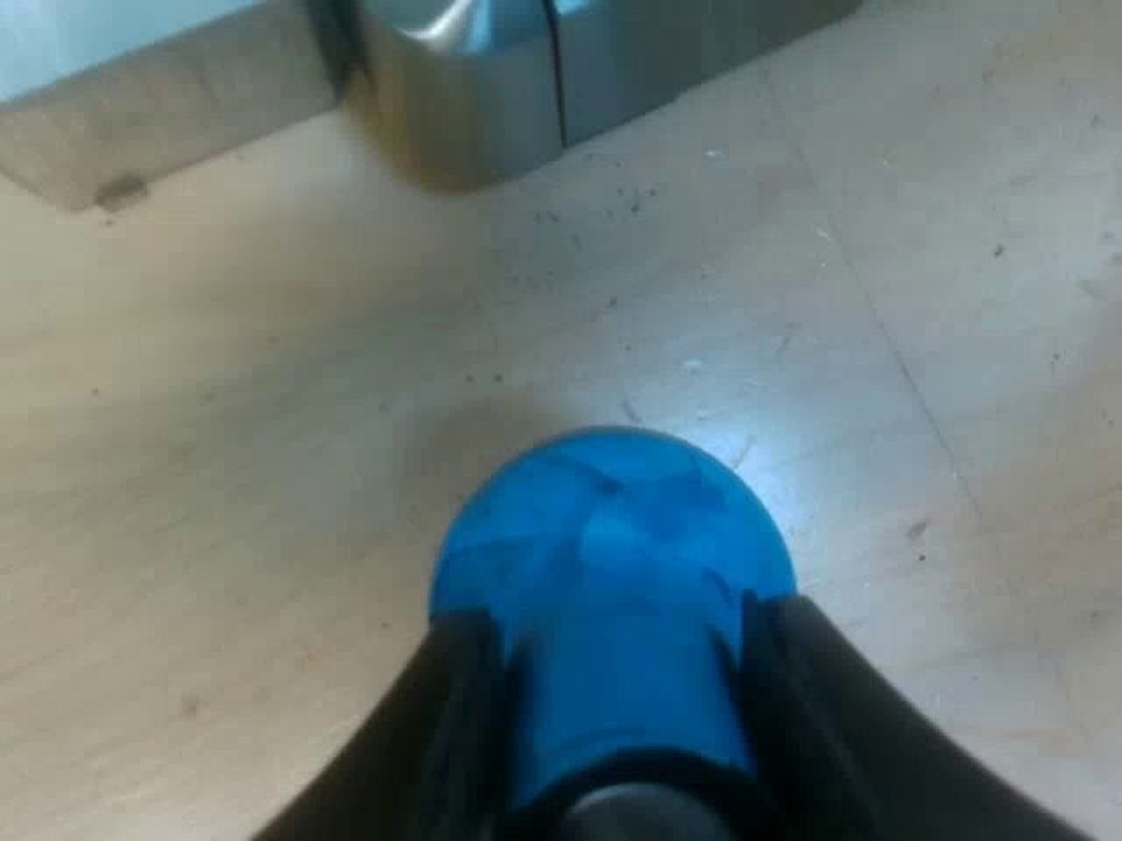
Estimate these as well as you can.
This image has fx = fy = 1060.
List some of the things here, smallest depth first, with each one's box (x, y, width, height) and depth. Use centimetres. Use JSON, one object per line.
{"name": "metal block", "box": [0, 0, 347, 210], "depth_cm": 15.2}
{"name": "metal block", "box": [359, 0, 206, 187], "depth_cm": 15.8}
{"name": "metal block", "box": [547, 0, 314, 144], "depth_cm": 16.8}

